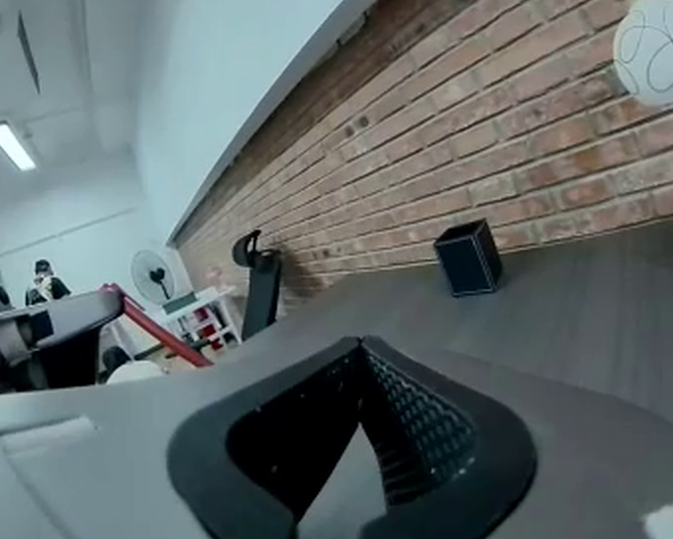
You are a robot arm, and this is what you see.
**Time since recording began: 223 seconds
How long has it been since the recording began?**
It has been 223 seconds since the recording began.

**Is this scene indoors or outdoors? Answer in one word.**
Indoors

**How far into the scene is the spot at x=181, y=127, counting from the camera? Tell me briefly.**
Around 159.6 centimeters.

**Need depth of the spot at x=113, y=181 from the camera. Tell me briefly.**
Roughly 363.0 centimeters from the viewpoint.

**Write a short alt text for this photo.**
Black gripper over a grey surface by a brick wall

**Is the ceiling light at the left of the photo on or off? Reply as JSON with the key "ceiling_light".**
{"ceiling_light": "on"}

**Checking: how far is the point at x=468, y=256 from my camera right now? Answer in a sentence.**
It's 50.9 centimeters away.

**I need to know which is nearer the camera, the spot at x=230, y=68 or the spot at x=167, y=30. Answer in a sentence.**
The spot at x=230, y=68 is nearer.

